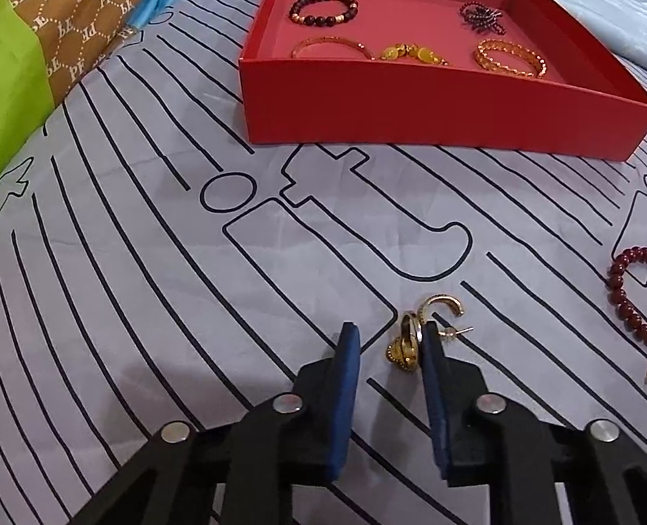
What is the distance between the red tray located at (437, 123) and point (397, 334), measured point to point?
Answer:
About 10.4 cm.
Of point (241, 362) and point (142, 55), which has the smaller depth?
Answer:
Point (241, 362).
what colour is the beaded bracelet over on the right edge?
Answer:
it's a dark red.
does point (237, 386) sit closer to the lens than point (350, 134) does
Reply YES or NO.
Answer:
YES.
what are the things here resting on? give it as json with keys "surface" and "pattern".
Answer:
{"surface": "light grey fabric", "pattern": "black lines and outlined shapes"}
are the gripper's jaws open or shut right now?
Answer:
the gripper's jaws are open.
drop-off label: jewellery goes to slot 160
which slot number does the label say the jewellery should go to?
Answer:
the label says slot 160.
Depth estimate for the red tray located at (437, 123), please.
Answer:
About 16.8 cm.
